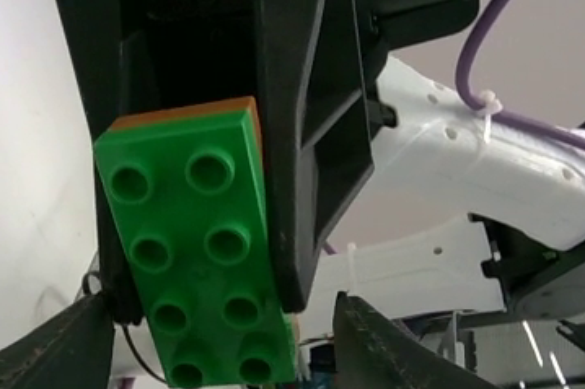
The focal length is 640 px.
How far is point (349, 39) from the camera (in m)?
0.180
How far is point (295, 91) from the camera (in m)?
0.145
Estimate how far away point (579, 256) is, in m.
0.407
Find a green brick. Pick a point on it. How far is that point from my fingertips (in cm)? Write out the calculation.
Where the fingertips would meet: pixel (220, 308), depth ≈ 14.9 cm
Green brick: pixel (183, 179), depth ≈ 12.7 cm
Forward = object depth - fingertip depth = 12.7 - 14.9 = -2.2 cm
Right of the fingertips ≈ -0.6 cm
Down from the fingertips ≈ -2.8 cm
Straight-line distance = √(forward² + right² + down²) = √((-2.2)² + (-0.6)² + (-2.8)²) = 3.6 cm
